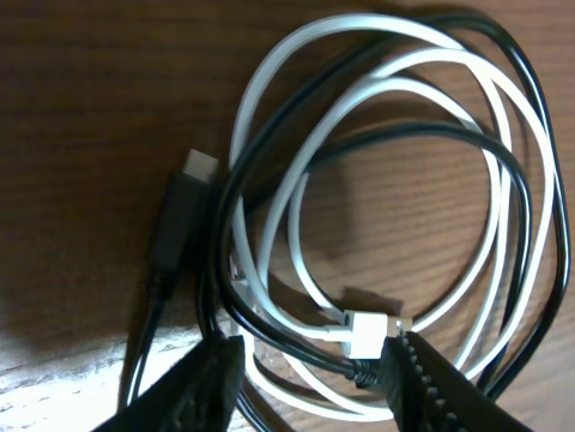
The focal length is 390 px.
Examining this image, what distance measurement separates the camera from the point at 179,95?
9.0 centimetres

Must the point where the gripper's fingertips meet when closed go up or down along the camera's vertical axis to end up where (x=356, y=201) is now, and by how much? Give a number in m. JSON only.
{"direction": "up", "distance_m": 0.038}

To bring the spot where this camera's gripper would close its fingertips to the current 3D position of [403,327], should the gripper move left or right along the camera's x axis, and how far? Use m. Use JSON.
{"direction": "right", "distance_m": 0.033}

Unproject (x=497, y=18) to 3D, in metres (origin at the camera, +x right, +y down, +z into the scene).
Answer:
(0.066, -0.062, 0.117)

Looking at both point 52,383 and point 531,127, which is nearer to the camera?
point 52,383

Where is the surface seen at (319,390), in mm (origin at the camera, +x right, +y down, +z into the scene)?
(10, 53, 118)

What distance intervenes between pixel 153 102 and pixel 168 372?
0.186 feet

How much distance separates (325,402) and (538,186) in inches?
4.42

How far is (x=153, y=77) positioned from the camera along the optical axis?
0.287ft

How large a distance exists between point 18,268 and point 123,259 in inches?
0.81

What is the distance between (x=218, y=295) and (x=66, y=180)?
4.4 centimetres

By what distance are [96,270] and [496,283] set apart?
0.440ft

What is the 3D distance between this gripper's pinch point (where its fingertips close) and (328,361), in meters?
0.02

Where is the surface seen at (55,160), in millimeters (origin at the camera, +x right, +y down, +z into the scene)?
(-49, -12, 85)

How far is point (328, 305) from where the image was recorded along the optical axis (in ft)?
0.38

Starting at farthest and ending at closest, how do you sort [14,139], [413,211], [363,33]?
[413,211], [363,33], [14,139]

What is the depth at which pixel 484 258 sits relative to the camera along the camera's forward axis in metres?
0.14

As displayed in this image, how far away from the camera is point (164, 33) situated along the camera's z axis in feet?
0.28

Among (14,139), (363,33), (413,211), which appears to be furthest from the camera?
(413,211)

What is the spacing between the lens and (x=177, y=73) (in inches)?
3.51

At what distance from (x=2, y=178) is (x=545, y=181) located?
0.16 m

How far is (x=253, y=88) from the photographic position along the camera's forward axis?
0.303 feet

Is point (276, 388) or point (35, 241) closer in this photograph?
point (35, 241)

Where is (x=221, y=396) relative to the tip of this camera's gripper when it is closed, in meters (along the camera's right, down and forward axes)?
(-0.021, 0.008, -0.004)

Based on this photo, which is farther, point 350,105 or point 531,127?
point 531,127

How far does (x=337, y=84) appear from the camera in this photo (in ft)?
0.34

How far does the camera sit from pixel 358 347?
0.379 ft
